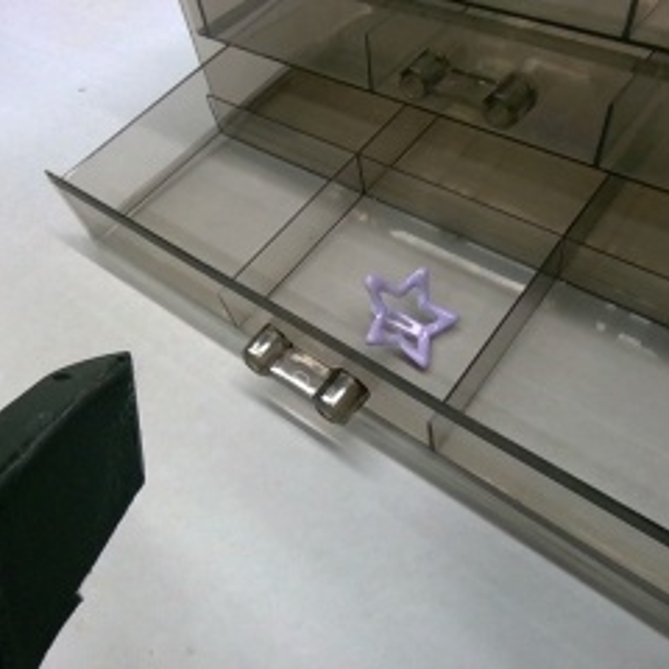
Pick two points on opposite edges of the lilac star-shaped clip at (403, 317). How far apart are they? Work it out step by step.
True size: about 2.4 cm
Endpoints: (374, 317), (455, 317)
Apparent size = 455 - 374 = 81 px
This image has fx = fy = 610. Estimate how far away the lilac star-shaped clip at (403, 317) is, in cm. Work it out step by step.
Distance from the camera = focal length * true size / apparent size = 610 * 2.4 / 81 = 18.1 cm
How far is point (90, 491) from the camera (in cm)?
7.3
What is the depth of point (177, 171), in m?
0.236
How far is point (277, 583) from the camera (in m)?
0.142
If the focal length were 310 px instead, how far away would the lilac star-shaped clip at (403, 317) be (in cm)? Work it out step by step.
Distance from the camera = focal length * true size / apparent size = 310 * 2.4 / 81 = 9.2 cm
